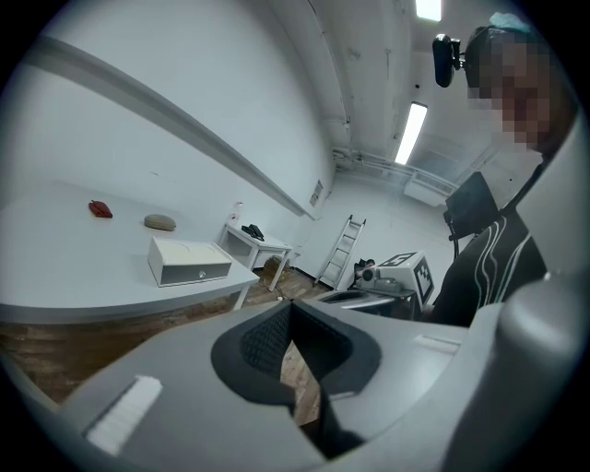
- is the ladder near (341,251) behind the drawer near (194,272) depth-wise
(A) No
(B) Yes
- (B) Yes
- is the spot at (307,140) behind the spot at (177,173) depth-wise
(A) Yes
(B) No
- (A) Yes
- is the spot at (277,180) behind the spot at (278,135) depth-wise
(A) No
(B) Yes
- (B) Yes
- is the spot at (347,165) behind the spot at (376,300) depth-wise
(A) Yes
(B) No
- (A) Yes
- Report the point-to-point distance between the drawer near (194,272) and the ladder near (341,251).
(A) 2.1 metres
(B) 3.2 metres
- (B) 3.2 metres
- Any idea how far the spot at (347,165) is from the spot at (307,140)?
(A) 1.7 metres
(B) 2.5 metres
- (A) 1.7 metres
